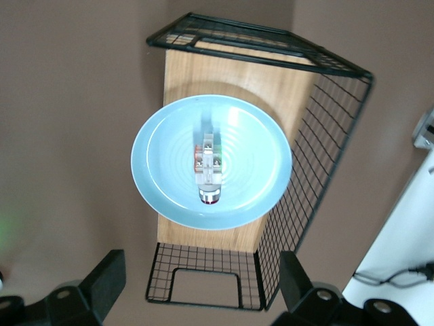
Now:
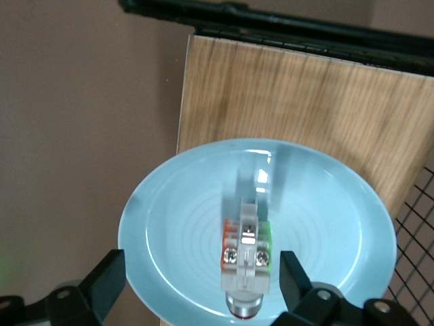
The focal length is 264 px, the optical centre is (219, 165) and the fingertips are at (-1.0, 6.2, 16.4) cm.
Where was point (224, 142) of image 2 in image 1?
[192, 98]
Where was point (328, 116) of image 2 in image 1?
[250, 81]
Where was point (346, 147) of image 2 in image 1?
[262, 98]
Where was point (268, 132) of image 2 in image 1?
[217, 91]
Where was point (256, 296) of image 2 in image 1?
[216, 187]
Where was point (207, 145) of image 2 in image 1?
[182, 100]
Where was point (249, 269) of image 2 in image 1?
[210, 169]
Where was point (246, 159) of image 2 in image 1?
[206, 108]
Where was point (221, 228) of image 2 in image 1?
[193, 151]
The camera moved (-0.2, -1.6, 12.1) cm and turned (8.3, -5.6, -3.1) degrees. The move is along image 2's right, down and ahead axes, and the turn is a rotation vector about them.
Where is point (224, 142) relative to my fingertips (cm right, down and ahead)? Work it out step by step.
Same point in image 1: (192, 98)
Lens distortion: small
Corrected for the turn = (192, 98) rotated by (-8.3, 5.6, 3.1) degrees = (221, 137)
Parallax in y = 137 - 142 = -5 px, too small to triangulate
Depth ≈ 14.6 cm
Right of the camera = (x - centre x) × depth / focal length = (224 - 219) × 14.6 / 264 = 0.3 cm
Down from the camera = (y - centre y) × depth / focal length = (142 - 165) × 14.6 / 264 = -1.3 cm
From the fingertips = (right, down, depth) - fingertips = (0.3, -1.3, 14.6) - (-1.0, 6.2, 16.4) = (1.3, -7.5, -1.8) cm
Between the fingers? no
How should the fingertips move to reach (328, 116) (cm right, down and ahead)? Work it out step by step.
Same point in image 1: (250, 81)
Lens distortion: small
Corrected for the turn = (250, 81) rotated by (-8.3, 5.6, 3.1) degrees = (278, 123)
Parallax in x = 278 - 328 = -50 px
Pixels from centre = 278 - 219 = 59 px
Depth = (focal length × move right - pixels from centre × move ahead) / parallax = (264 × (-0.2) - 59 × 12.1) / (-50) = (-52.8 - 713.9) / (-50) = -766.7 / (-50) = 15.3 cm
Right of the camera = (x - centre x) × depth / focal length = (328 - 219) × 15.3 / 264 = 6.3 cm
Down from the camera = (y - centre y) × depth / focal length = (116 - 165) × 15.3 / 264 = -2.8 cm
From the fingertips = (right, down, depth) - fingertips = (6.3, -2.8, 15.3) - (-1.0, 6.2, 16.4) = (7.3, -9.0, -1.1) cm
Between the fingers? no
